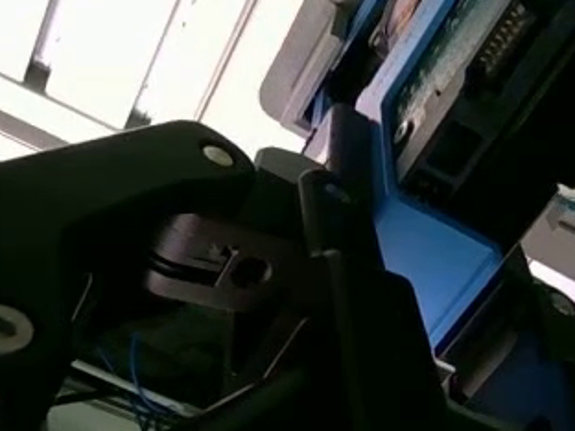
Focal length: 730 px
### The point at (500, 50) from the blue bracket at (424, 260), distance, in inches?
1.5 inches.

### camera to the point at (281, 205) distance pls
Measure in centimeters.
11.7 centimeters.

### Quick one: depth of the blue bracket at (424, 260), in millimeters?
124 millimeters.

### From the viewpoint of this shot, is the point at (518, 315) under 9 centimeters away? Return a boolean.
False

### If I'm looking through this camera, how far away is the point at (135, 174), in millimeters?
99 millimeters.

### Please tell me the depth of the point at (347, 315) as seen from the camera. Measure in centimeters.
8.7 centimeters.

